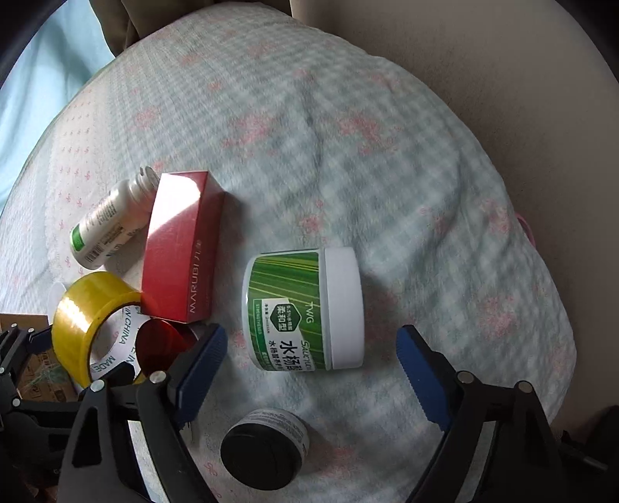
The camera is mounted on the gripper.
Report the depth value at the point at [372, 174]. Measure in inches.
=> About 6.8 inches
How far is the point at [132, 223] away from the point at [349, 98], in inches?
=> About 8.8 inches
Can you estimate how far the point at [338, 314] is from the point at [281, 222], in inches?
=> About 3.7 inches
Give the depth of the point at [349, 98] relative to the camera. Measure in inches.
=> About 7.2 inches
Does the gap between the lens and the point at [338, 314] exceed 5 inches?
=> No
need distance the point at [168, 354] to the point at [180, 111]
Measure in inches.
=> About 9.4 inches
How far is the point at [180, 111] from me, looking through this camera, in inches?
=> About 7.5 inches
